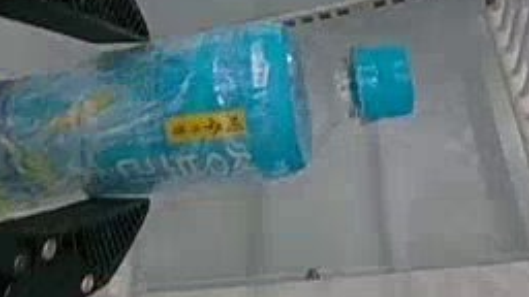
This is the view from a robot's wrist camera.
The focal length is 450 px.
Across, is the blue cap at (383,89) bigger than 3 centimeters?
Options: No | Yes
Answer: No
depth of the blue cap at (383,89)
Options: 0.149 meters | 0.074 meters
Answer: 0.149 meters
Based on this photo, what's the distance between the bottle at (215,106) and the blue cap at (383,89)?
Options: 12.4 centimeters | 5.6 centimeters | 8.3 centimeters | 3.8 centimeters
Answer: 5.6 centimeters
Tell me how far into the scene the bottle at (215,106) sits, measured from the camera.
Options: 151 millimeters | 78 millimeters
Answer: 151 millimeters
